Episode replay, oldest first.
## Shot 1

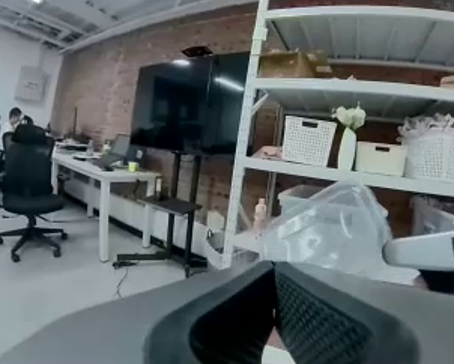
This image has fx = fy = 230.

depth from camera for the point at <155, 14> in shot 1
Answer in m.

Approximately 2.24 metres

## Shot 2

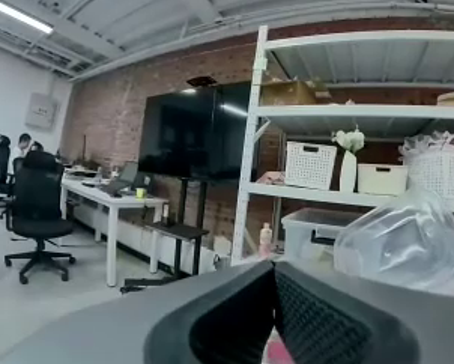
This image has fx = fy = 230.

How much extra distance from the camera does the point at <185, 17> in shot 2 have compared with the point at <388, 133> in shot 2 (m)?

Approximately 1.18 metres

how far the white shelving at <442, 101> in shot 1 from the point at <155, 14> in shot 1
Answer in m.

Approximately 2.89 metres

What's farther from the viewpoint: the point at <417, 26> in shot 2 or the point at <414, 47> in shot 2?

The point at <417, 26> in shot 2

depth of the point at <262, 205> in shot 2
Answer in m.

Approximately 1.82 metres

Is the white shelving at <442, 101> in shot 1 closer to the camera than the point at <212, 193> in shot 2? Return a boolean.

True

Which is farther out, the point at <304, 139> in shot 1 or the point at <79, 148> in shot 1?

The point at <79, 148> in shot 1

